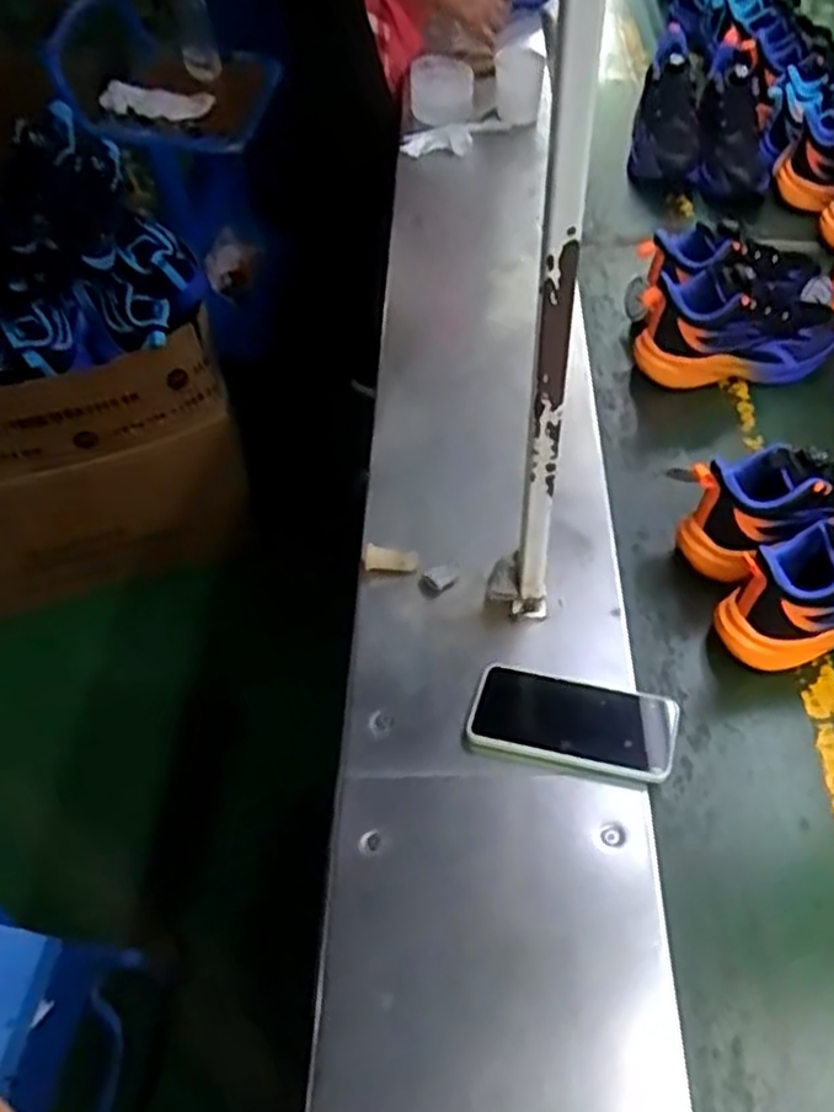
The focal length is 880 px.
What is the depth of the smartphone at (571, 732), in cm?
70.7
